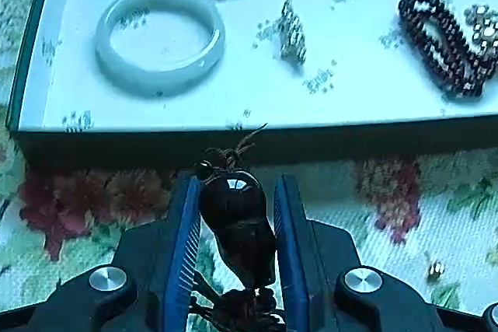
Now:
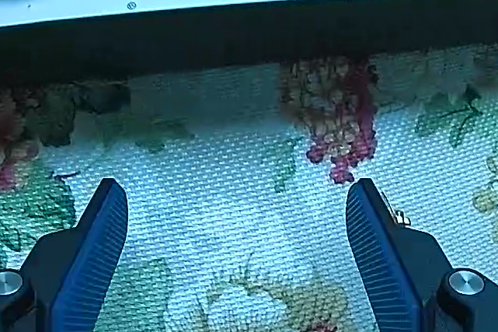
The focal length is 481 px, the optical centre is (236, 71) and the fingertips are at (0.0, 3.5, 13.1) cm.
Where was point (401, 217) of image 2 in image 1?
[437, 267]
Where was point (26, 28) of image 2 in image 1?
[177, 132]
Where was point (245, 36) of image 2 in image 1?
[331, 144]
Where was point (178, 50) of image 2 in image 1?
[289, 151]
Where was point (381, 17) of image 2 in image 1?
[427, 131]
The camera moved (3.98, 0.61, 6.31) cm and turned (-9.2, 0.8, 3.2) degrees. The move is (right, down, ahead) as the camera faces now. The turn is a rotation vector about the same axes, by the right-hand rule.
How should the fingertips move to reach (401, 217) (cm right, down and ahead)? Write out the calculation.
Same point in image 1: (437, 267)
Lens distortion: too large to triangulate
Depth ≈ 13.8 cm
Right of the camera ≈ 5.1 cm
Down from the camera ≈ 4.5 cm
Offset = (right, down, depth) − fingertips = (5.1, 4.5, 13.8) − (0.0, 3.5, 13.1) = (5.1, 1.0, 0.7) cm
Between the fingers? no
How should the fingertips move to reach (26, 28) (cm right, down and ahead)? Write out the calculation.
Same point in image 1: (177, 132)
Lens distortion: too large to triangulate
Depth ≈ 12.3 cm
Right of the camera ≈ -5.8 cm
Down from the camera ≈ -1.2 cm
Offset = (right, down, depth) − fingertips = (-5.8, -1.2, 12.3) − (0.0, 3.5, 13.1) = (-5.8, -4.7, -0.8) cm
Between the fingers? no
